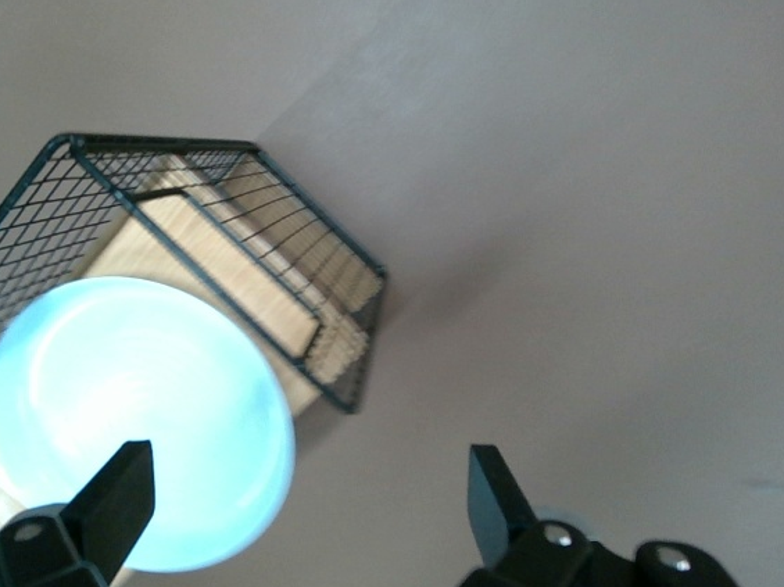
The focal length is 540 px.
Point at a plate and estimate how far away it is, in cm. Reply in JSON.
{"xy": [133, 422], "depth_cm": 30.4}
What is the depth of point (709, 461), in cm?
44.5
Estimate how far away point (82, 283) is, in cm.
28.2
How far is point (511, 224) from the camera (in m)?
0.424
